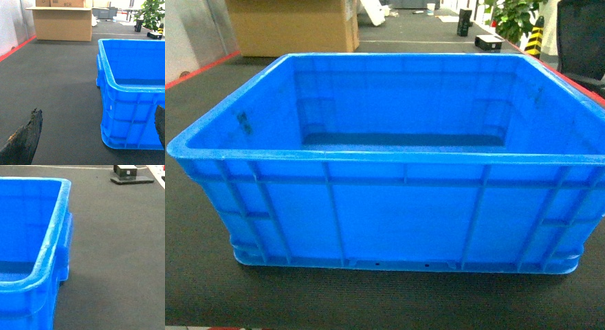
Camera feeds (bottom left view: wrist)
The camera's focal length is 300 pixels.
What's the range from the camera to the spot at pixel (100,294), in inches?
19.7
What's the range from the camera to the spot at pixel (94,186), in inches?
44.6
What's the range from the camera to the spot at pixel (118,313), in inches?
17.9
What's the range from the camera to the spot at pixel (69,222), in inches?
16.8
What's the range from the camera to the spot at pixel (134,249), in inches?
26.8
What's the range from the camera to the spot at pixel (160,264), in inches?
24.4
